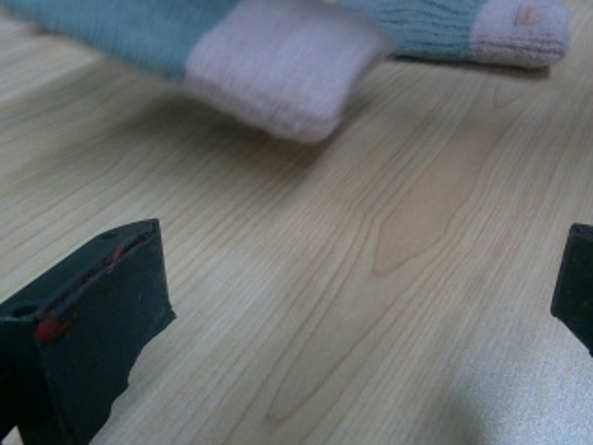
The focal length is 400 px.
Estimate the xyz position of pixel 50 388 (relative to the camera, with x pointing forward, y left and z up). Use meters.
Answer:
(0.062, 0.037, -0.025)

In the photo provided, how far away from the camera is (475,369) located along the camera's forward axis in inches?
4.56

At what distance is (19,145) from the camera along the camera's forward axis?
203 millimetres

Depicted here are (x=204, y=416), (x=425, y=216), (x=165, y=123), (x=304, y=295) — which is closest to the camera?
(x=204, y=416)

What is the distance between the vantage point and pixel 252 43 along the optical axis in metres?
0.150

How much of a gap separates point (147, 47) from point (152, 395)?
116mm

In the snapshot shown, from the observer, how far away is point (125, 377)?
0.262ft

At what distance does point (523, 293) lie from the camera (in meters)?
0.132

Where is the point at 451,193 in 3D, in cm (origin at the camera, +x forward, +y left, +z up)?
(16.5, -6.5, 1.2)

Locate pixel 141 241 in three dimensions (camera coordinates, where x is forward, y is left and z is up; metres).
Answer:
(0.085, 0.032, -0.004)

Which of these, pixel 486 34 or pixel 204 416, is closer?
pixel 204 416

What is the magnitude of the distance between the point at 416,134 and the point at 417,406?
12.9 centimetres

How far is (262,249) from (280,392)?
53 millimetres

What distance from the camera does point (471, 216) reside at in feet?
0.513

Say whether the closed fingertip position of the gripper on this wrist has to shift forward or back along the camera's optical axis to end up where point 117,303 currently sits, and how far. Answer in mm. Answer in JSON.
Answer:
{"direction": "back", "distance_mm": 35}

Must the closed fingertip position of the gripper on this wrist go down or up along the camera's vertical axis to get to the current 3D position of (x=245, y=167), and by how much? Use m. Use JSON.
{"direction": "up", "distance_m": 0.032}

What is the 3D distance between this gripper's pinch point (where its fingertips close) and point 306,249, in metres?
0.040

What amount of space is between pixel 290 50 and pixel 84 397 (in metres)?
0.129

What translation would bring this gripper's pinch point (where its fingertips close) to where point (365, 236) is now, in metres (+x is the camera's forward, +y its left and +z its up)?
(0.040, -0.010, 0.002)

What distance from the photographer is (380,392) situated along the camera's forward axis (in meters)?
0.113

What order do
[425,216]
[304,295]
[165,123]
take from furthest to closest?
[165,123], [425,216], [304,295]

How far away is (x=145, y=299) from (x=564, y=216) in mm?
156

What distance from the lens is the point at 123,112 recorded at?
8.63 inches

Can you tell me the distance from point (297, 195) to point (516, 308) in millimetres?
92

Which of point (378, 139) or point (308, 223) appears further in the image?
point (378, 139)

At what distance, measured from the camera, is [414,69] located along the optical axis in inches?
9.32
